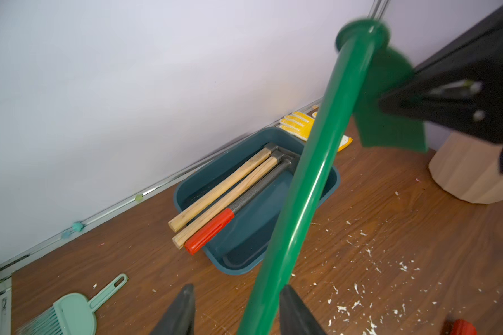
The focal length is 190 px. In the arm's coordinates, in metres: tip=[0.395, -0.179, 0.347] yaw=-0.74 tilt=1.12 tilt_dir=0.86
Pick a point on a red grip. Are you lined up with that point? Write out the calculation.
Red grip: pixel (211, 231)
Going straight down, the gripper lands at: (243, 323)
Offset right in the picture ≈ -0.056 m
Offset up in the picture ≈ 0.129 m
Picture right, in the arm's axes = (cos(yaw), sin(yaw)) = (cos(-0.74), sin(-0.74)) = (0.738, -0.674)
Picture up, in the arm's axes = (-sin(yaw), cos(yaw)) = (0.674, 0.738)
Move = offset right × picture right + offset up × picture up = -0.056 × (0.738, -0.674) + 0.129 × (0.674, 0.738) = (0.046, 0.133) m
Goal = tip + move = (0.395, -0.179) + (0.046, 0.133) = (0.441, -0.046) m
Distance to move = √(0.046² + 0.133²) = 0.141 m
Lined up (within 0.02 m)? 0.141 ≥ 0.02, so no
